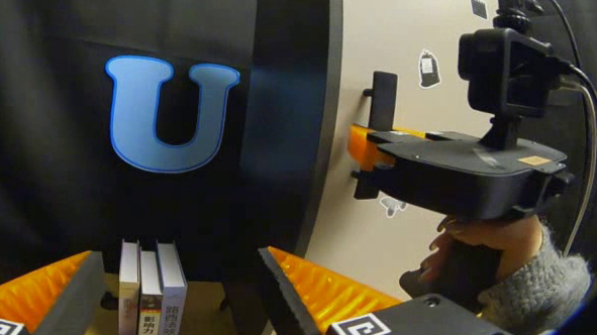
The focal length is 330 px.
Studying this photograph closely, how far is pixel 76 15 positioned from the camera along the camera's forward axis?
1.718 feet

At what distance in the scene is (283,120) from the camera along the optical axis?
1.501 feet

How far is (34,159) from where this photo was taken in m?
0.56

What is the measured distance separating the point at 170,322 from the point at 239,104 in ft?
1.83

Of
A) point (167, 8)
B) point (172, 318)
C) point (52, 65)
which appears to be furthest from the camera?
point (167, 8)

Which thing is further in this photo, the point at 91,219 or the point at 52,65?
the point at 91,219

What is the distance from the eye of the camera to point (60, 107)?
1.872 feet

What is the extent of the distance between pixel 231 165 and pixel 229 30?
378 mm

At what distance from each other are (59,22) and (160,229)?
2.082 ft

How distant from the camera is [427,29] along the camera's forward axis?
384 millimetres

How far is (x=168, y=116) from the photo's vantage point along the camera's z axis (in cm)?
68.2

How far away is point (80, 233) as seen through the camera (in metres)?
0.67

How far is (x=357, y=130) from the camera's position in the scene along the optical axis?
331mm

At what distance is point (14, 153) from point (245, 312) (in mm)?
644

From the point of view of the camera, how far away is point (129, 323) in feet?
1.43

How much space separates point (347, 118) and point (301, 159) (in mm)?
80

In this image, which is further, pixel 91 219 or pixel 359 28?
pixel 91 219

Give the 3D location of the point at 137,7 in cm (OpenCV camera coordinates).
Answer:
(-35.1, -41.8, 58.7)

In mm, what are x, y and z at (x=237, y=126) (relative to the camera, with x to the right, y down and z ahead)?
(-145, -111, 757)

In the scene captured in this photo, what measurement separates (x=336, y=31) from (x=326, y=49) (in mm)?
26

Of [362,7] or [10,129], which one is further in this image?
[10,129]

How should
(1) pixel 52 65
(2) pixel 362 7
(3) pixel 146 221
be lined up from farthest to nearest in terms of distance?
1. (3) pixel 146 221
2. (1) pixel 52 65
3. (2) pixel 362 7

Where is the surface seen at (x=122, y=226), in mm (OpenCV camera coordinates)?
(-418, 186, 713)
